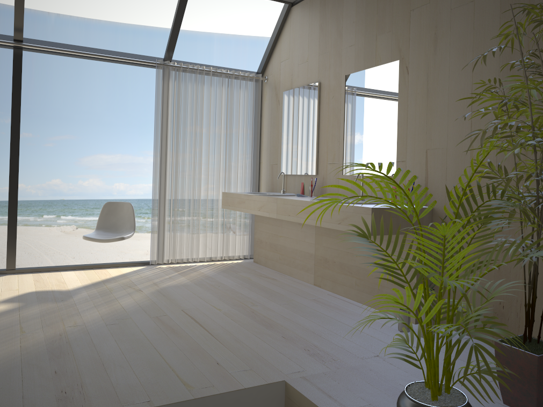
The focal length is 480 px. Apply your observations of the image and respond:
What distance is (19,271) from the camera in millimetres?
4368

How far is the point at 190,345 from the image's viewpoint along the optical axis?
8.81 ft

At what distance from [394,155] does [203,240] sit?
2.39m

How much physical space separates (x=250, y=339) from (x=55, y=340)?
109cm

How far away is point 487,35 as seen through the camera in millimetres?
2813

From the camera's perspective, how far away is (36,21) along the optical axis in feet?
43.6

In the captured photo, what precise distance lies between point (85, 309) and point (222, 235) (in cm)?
205

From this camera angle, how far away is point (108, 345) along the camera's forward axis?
2647mm

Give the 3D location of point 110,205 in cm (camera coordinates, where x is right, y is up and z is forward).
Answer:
(-151, -2, 447)

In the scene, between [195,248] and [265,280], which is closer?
[265,280]

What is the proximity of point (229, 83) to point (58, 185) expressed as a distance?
34.3 feet

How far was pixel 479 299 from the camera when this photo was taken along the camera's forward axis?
9.55ft

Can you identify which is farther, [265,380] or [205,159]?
[205,159]

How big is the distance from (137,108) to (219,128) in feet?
33.8

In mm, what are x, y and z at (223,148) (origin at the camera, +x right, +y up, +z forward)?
(-519, 599, 5138)

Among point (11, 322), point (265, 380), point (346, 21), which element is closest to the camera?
point (265, 380)

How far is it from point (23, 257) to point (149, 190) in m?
3.96

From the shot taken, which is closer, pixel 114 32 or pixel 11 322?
pixel 11 322

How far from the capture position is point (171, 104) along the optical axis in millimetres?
4833

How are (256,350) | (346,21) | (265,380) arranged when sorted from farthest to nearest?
(346,21), (256,350), (265,380)

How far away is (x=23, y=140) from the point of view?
13367mm

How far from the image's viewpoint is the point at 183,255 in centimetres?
504

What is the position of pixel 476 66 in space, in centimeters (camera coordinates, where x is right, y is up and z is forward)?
(127, 85, 289)
